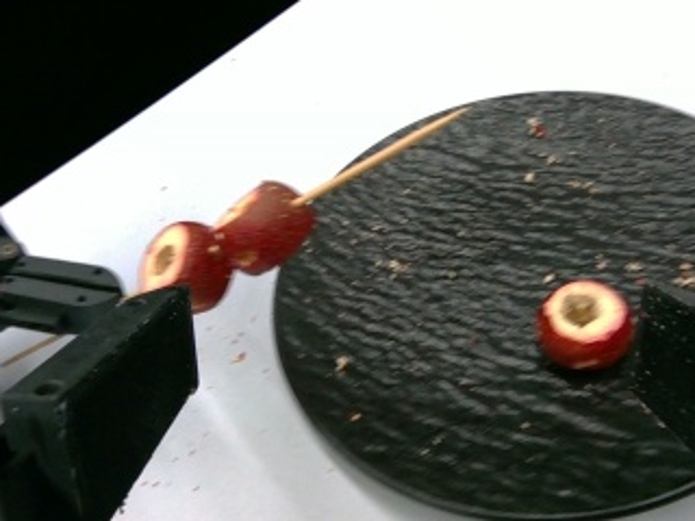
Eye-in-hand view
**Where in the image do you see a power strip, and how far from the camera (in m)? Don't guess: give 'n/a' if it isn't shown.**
n/a

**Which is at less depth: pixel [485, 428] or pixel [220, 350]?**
Pixel [485, 428], it seems.

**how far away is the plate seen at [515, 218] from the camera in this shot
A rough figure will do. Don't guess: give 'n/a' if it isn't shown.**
0.22 m, roughly.

